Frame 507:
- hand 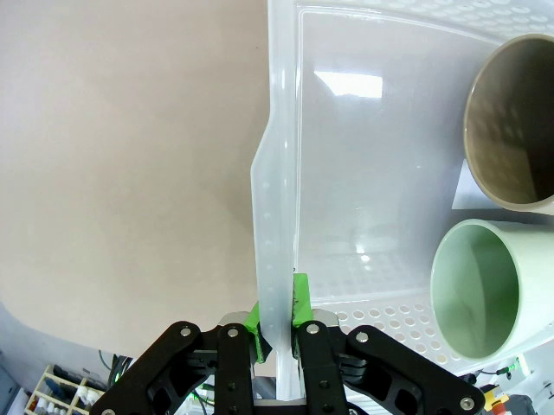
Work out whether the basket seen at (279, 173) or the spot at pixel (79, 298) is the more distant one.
The spot at pixel (79, 298)
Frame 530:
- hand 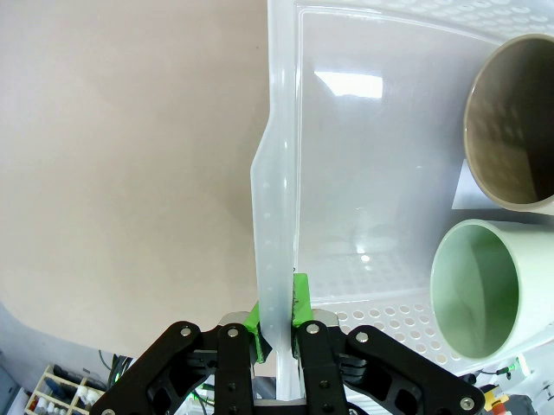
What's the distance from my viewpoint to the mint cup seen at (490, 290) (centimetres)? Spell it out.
Eighteen centimetres
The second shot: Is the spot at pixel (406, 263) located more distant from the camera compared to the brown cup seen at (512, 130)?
Yes
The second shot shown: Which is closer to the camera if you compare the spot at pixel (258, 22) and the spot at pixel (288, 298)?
The spot at pixel (288, 298)
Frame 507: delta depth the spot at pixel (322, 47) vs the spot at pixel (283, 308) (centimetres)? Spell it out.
Four centimetres
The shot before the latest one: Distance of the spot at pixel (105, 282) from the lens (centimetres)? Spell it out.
Twenty-six centimetres
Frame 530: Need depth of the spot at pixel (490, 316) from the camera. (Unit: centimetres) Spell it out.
Eighteen centimetres
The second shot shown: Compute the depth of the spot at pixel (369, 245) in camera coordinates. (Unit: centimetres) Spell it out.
Twenty-two centimetres
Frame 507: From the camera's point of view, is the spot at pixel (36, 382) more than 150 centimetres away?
Yes
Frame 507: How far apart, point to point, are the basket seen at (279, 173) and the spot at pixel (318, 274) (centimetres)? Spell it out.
Sixteen centimetres
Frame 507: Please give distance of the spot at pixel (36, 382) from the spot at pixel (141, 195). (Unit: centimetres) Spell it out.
Four hundred twenty-nine centimetres
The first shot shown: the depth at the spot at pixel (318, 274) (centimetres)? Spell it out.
Twenty-four centimetres
